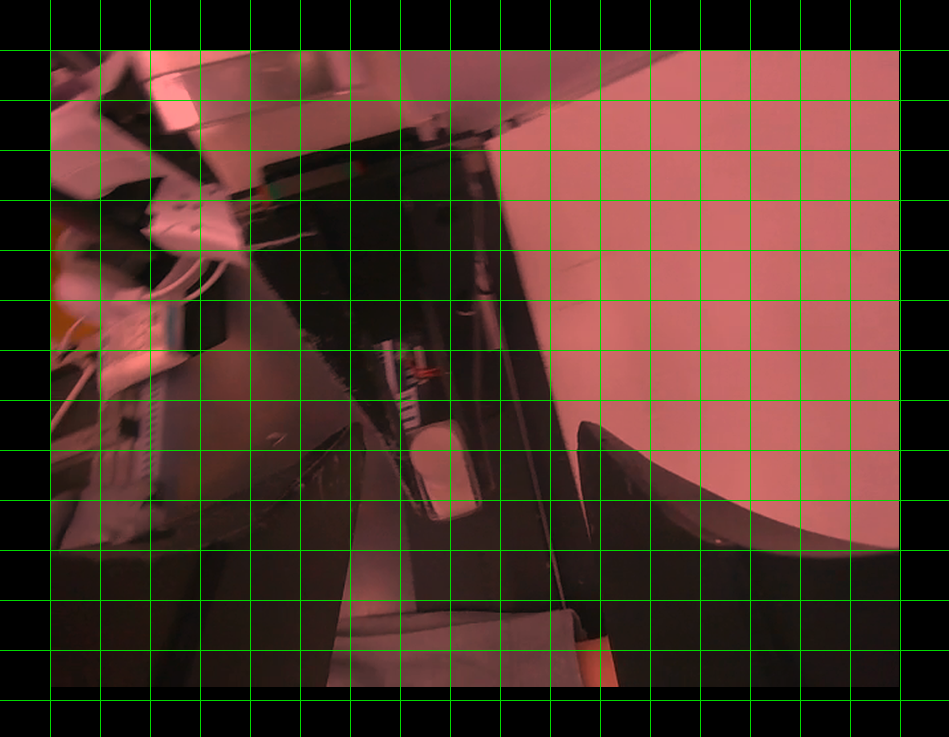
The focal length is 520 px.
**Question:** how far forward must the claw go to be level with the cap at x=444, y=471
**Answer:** 0.3 inches

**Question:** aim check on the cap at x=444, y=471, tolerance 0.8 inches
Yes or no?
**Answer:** No

